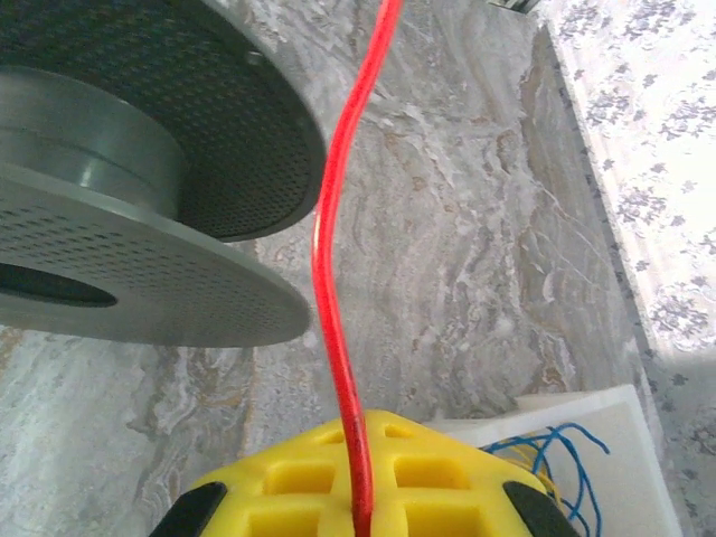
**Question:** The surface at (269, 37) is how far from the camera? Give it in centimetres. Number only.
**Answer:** 35.5

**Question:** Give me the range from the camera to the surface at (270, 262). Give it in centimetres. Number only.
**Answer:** 30.1

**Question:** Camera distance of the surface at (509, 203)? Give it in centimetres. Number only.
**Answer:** 41.6

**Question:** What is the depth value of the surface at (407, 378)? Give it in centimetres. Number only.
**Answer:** 31.9

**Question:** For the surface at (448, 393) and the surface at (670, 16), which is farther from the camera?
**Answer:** surface at (670, 16)

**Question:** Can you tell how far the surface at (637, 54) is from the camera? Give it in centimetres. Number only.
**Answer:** 44.4

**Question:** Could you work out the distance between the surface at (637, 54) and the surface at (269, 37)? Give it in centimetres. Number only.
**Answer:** 37.1

